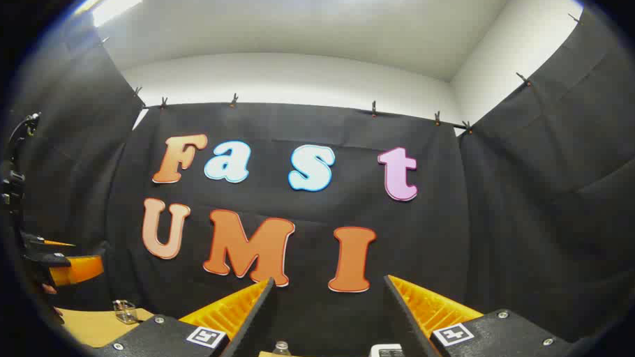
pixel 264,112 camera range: 103.2 cm.
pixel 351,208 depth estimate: 84.6 cm.
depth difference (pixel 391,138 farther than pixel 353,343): 36.4 cm.
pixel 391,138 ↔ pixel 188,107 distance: 112.4 cm.
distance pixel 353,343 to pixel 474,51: 298.2 cm.
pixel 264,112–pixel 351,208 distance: 66.2 cm.
